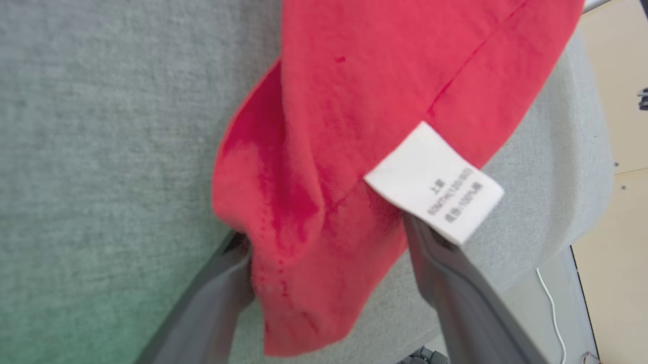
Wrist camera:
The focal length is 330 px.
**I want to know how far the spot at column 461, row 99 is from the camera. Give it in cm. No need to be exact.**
12 cm

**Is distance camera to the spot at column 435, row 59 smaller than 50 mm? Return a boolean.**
false

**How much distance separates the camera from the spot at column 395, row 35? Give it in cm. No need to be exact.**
10 cm

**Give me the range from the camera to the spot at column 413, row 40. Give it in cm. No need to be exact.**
11 cm

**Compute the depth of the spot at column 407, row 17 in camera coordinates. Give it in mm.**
106 mm

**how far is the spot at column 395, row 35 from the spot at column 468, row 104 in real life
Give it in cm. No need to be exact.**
4 cm

